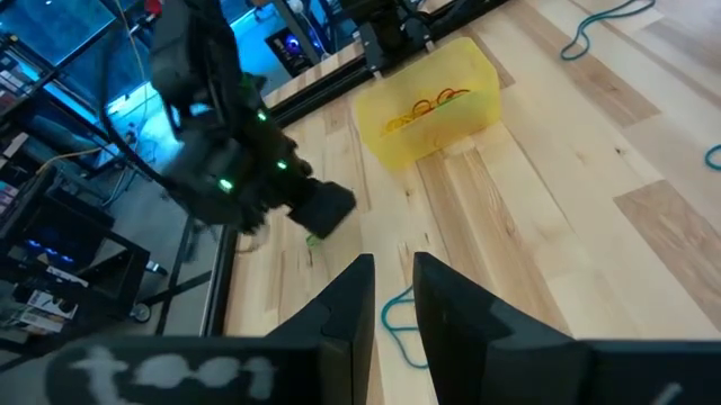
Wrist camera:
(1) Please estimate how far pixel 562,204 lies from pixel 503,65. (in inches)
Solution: Approximately 10.6 in
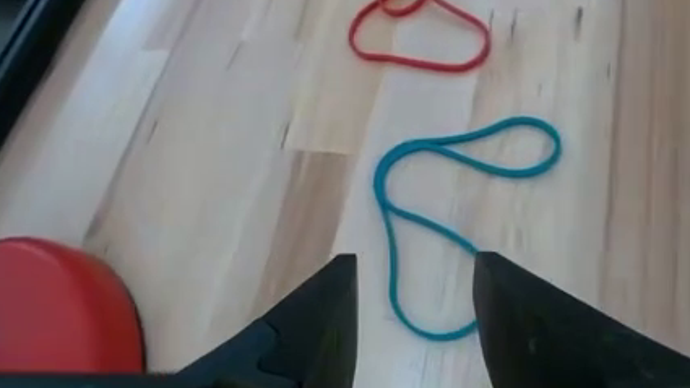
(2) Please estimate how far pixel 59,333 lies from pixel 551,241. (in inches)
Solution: Approximately 7.4 in
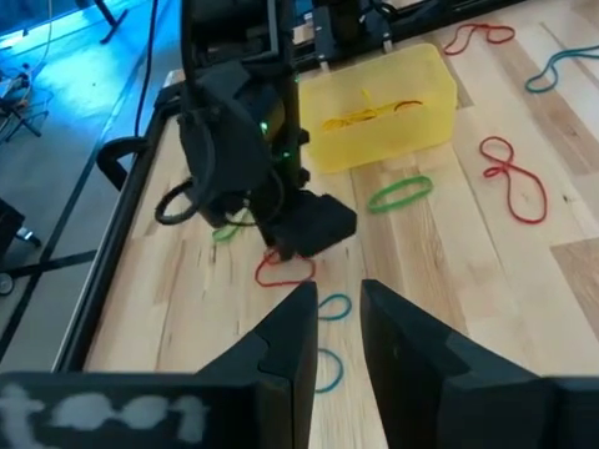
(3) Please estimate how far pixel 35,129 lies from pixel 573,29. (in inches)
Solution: Approximately 145.7 in
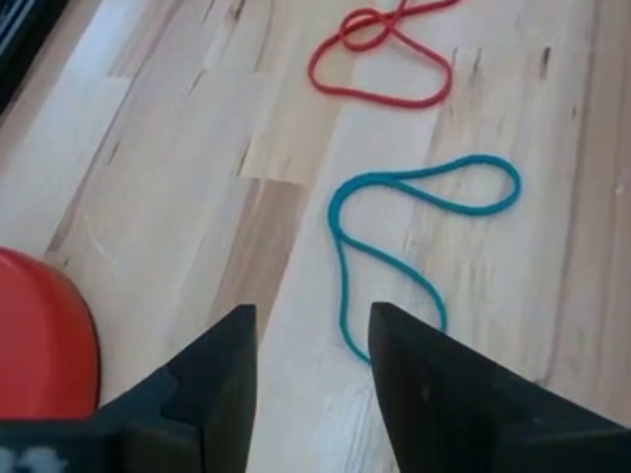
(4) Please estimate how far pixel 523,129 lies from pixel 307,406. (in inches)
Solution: Approximately 5.4 in
